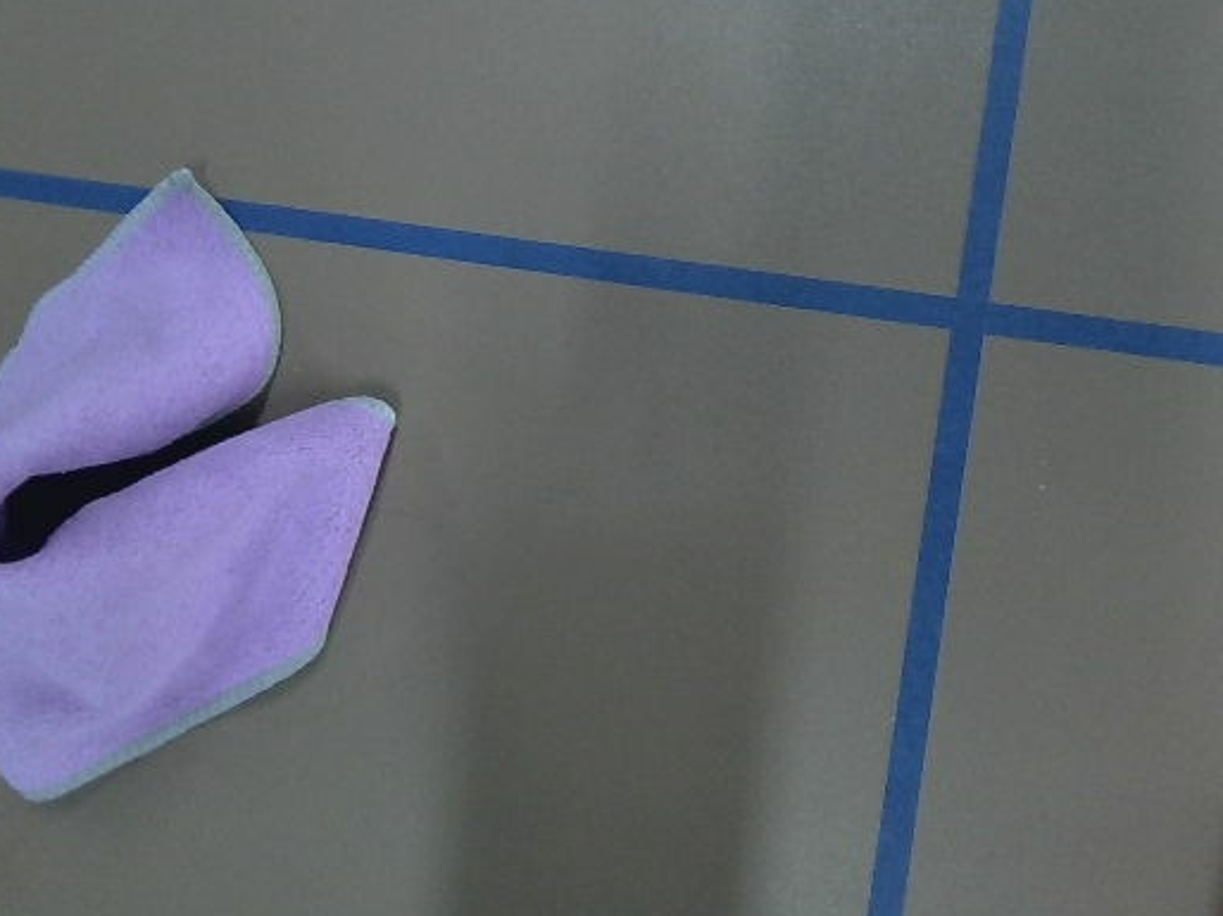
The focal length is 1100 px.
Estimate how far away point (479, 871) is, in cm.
33.7
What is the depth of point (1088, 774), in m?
0.318
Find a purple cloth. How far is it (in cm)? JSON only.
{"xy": [184, 591], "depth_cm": 32.0}
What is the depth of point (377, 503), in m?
0.354
